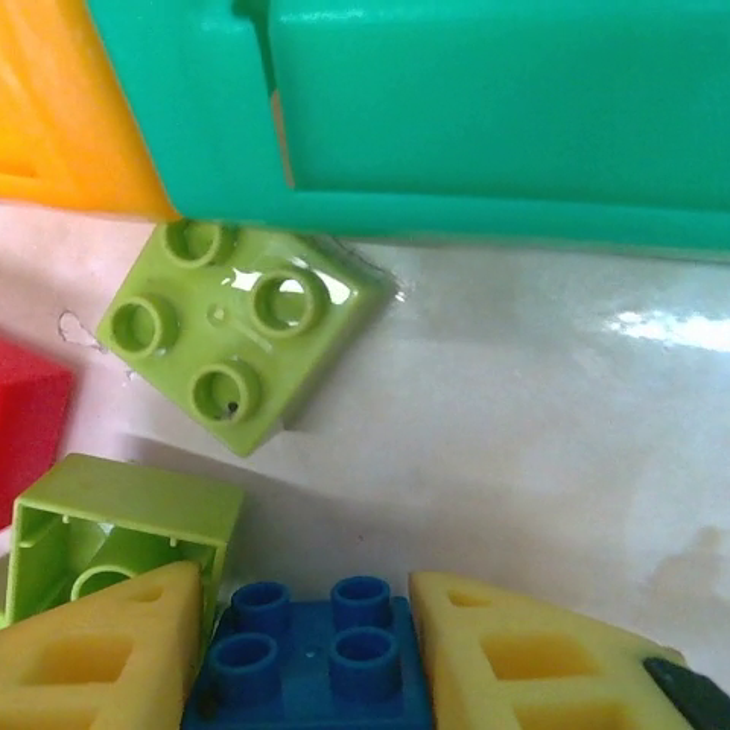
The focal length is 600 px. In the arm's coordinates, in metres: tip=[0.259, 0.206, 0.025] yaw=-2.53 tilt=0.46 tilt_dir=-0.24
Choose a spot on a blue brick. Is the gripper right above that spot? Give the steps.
Blue brick: pixel (320, 665)
Where the gripper would land: (302, 597)
Offset right in the picture ≈ 0.006 m
Offset up in the picture ≈ -0.004 m
Picture right, in the arm's axes = (cos(yaw), sin(yaw)) = (cos(-2.53), sin(-2.53)) = (-0.819, -0.574)
Picture up, in the arm's axes = (-sin(yaw), cos(yaw)) = (0.574, -0.819)
Move = offset right · picture right + offset up · picture up = 0.006 · (-0.819, -0.574) + (-0.004) · (0.574, -0.819) = (-0.007, 0.000) m
Target = tip + move = (0.259, 0.206) + (-0.007, 0.000) = (0.252, 0.206) m
Length of the move = √((-0.007)² + 0.000²) = 0.007 m
Lined up (within 0.02 m)? 0.007 < 0.02, so yes
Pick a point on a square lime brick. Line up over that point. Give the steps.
Square lime brick: pixel (228, 315)
Where the gripper would land: (302, 597)
Offset right in the picture ≈ -0.009 m
Offset up in the picture ≈ 0.044 m
Picture right, in the arm's axes = (cos(yaw), sin(yaw)) = (cos(-2.53), sin(-2.53)) = (-0.819, -0.574)
Picture up, in the arm's axes = (-sin(yaw), cos(yaw)) = (0.574, -0.819)
Move = offset right · picture right + offset up · picture up = -0.009 · (-0.819, -0.574) + 0.044 · (0.574, -0.819) = (0.033, -0.031) m
Target = tip + move = (0.259, 0.206) + (0.033, -0.031) = (0.292, 0.175) m
Length of the move = √(0.033² + (-0.031)²) = 0.045 m
Lined up already (within 0.02 m)? 0.045 ≥ 0.02, so no
